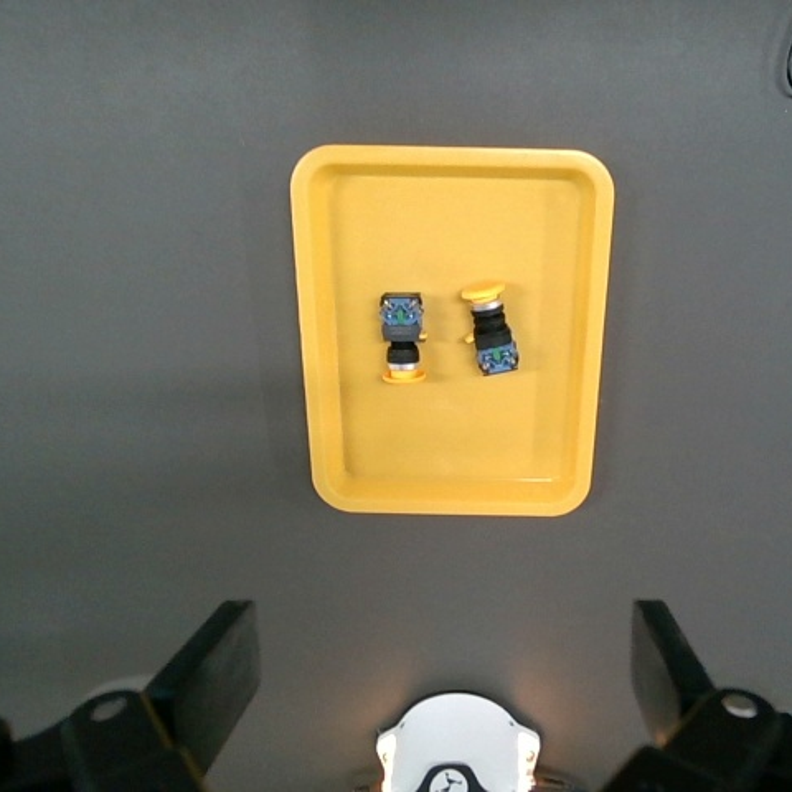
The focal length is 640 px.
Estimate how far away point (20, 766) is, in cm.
10.0
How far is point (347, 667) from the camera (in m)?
0.72
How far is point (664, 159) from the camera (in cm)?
53.7
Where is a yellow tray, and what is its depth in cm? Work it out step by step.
Location: (391, 218)
Edges: (445, 512), (453, 149)
Span in pixels = sqrt((453 - 445)^2 + (512 - 149)^2) = 363 px
Physical span ≈ 33.1 cm
Distance = focal length * physical span / span in pixels = 640 * 33.1 / 363 = 58.4 cm
